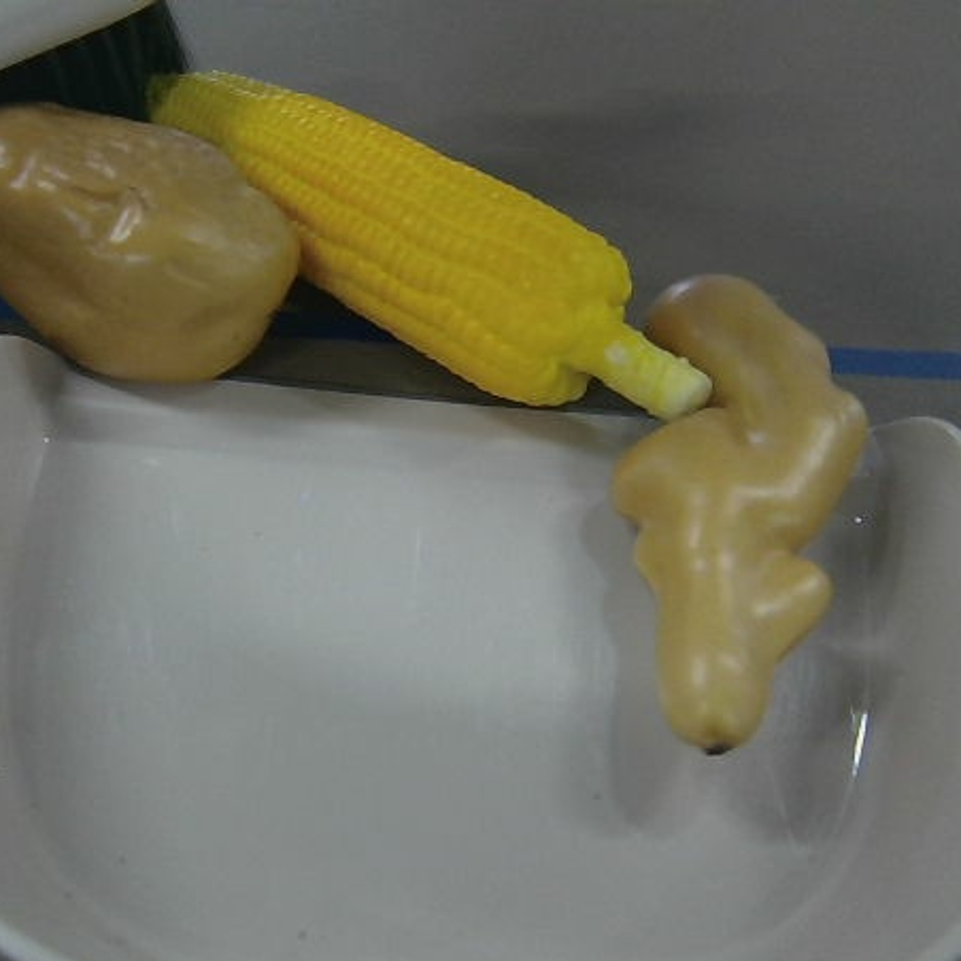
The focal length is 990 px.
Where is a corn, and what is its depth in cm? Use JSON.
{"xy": [434, 249], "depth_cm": 23.9}
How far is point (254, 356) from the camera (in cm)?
27.9
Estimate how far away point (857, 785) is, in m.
0.209
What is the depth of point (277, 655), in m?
0.225
